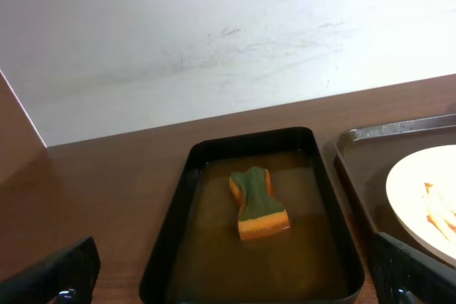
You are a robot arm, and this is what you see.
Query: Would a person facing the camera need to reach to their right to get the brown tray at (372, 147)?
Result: no
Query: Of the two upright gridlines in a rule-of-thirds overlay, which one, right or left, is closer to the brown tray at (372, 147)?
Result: right
